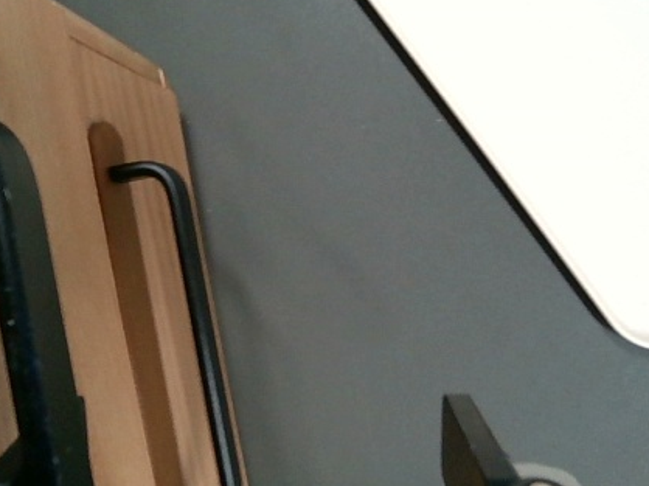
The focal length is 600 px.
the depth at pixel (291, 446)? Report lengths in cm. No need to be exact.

about 40 centimeters

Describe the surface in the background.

a plain grey surface

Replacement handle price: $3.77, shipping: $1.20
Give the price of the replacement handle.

The replacement handle costs $3.77.

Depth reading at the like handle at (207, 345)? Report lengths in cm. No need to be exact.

about 26 centimeters

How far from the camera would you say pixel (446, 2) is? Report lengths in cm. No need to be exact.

about 36 centimeters

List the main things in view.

wooden cabinet, black handle, white panel, dark gripper parts

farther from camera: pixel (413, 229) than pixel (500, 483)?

yes

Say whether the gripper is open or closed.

The gripper looks open.

